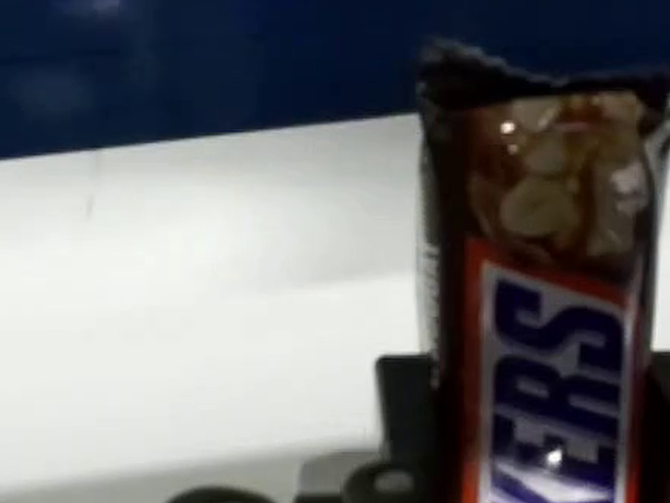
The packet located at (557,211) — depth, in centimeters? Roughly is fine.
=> about 14cm
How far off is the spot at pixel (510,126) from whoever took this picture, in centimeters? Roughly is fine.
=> about 14cm
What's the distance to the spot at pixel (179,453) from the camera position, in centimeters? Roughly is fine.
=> about 41cm
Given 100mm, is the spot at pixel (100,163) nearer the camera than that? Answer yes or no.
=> no
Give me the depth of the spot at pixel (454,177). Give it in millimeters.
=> about 145mm
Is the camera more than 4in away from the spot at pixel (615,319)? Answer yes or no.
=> yes
